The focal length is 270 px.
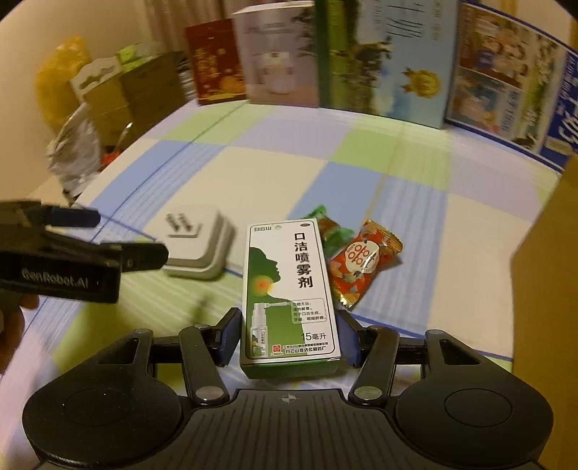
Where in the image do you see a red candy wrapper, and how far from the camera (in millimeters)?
(363, 266), 192 millimeters

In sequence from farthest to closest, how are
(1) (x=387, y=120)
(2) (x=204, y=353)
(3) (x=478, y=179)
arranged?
1. (1) (x=387, y=120)
2. (3) (x=478, y=179)
3. (2) (x=204, y=353)

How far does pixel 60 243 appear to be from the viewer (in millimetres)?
88

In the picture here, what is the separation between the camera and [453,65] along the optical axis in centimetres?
25.8

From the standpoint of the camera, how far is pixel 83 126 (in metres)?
0.722

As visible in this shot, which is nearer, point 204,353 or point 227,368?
point 204,353

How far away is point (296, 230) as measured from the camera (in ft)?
0.557

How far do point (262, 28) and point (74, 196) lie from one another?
2.848 feet

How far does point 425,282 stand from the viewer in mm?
196

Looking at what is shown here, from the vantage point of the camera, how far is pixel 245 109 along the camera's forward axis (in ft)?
1.373

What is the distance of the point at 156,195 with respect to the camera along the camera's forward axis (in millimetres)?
300

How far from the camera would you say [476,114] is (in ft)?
1.019

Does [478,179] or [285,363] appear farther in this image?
[478,179]

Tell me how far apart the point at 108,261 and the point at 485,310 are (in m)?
0.255

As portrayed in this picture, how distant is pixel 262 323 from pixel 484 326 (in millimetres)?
171

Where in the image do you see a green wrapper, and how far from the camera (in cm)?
(332, 233), 21.4 cm

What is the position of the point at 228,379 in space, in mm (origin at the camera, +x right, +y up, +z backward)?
(-39, -83, -157)

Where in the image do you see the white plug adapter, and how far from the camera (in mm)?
(199,246), 207 mm

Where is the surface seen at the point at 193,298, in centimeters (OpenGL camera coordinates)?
(-7.8, -3.9, -21.0)

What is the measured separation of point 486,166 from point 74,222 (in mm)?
469
